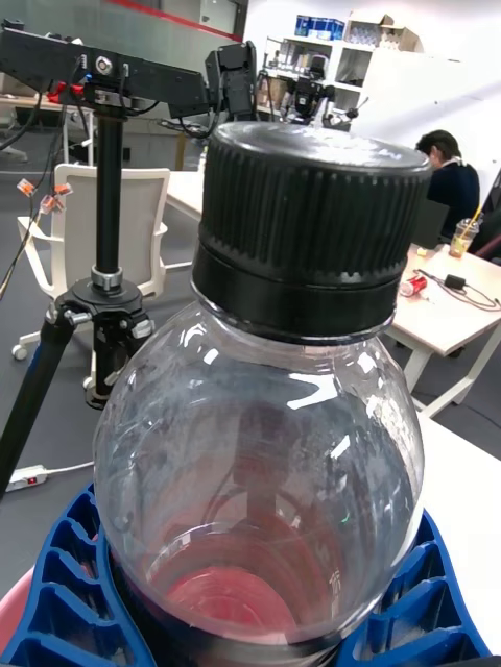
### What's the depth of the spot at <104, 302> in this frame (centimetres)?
59.2 centimetres

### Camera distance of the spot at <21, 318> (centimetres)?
216.0 centimetres

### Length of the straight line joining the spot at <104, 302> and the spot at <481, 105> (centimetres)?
570.8 centimetres

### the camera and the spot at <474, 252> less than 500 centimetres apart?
yep

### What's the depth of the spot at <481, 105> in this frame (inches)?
186.1 inches

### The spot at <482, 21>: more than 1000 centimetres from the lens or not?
nope

